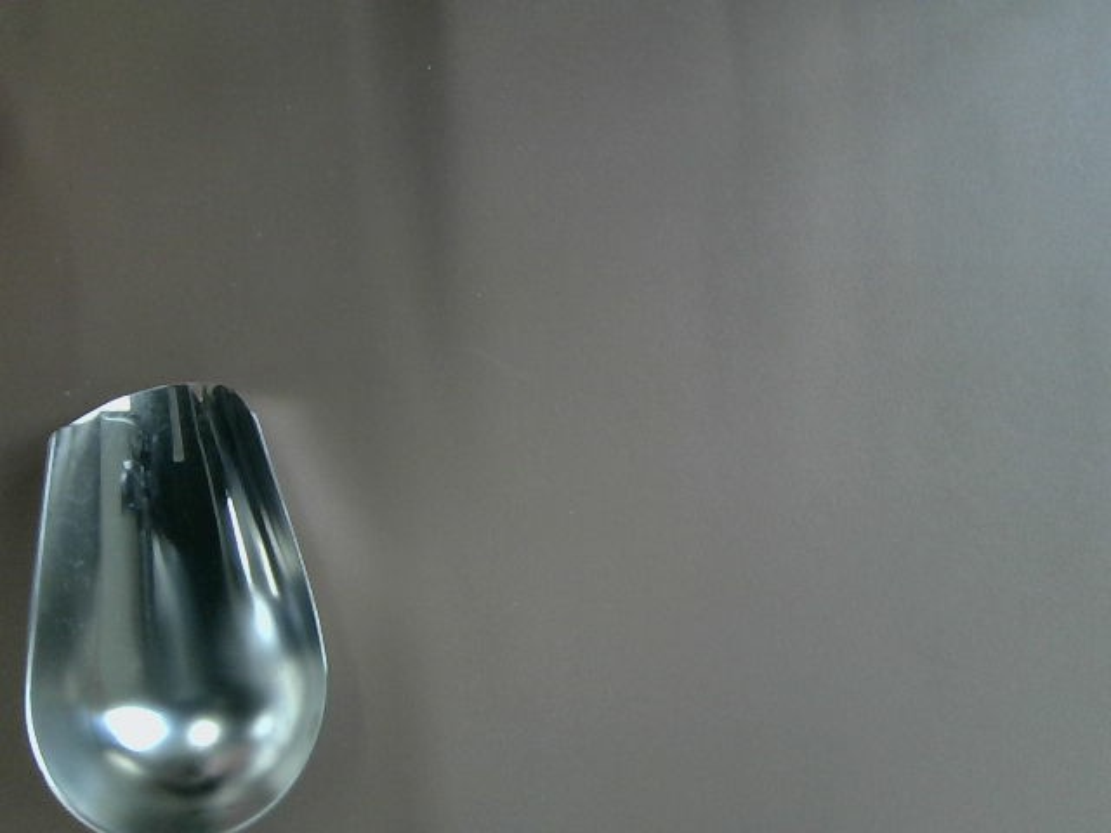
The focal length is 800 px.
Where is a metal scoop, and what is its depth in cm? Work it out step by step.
Pixel: (176, 658)
Edge pixels: (32, 609), (315, 609)
Apparent size = 315 - 32 = 283 px
Physical size ≈ 8.9 cm
Depth = focal length * physical size / apparent size = 800 * 8.9 / 283 = 25.2 cm
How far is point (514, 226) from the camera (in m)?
0.29
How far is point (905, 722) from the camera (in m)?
0.31
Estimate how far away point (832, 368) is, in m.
0.29
